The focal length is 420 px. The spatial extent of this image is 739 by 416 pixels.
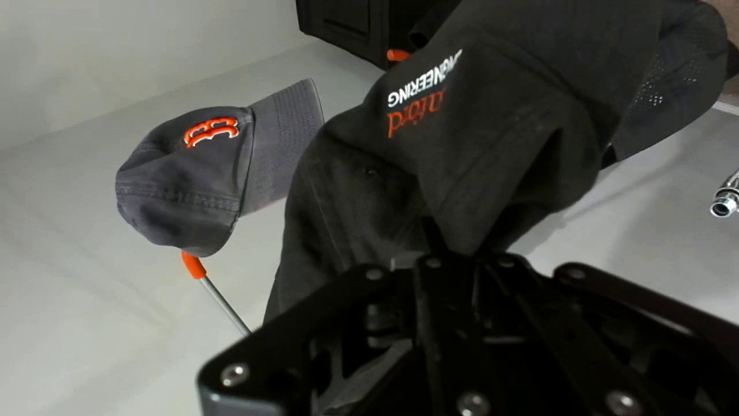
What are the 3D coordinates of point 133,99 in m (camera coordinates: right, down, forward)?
(-0.773, -0.354, 1.369)

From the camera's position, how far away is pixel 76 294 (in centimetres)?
82.4

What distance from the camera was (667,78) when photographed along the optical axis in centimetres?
40.0

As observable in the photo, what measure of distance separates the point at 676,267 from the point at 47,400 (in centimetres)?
111.1

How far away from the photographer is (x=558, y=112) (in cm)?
13.1

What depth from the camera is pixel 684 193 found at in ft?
3.04

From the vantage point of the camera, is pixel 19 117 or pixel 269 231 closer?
pixel 269 231

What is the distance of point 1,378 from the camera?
710 mm

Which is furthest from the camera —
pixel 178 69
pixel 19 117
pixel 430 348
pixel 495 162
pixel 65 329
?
pixel 178 69

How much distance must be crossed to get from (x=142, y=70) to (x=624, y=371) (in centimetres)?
156.2

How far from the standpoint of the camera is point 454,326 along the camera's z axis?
0.09m

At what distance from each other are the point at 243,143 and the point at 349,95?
1.04 m

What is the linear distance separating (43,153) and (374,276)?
1.42 m

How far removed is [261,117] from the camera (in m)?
0.42

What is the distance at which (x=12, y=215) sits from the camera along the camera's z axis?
39.38 inches

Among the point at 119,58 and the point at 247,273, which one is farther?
the point at 119,58

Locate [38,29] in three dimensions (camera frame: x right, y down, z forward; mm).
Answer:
(-876, -470, 1113)

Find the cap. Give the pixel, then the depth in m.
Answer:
(491,104), 0.141 m
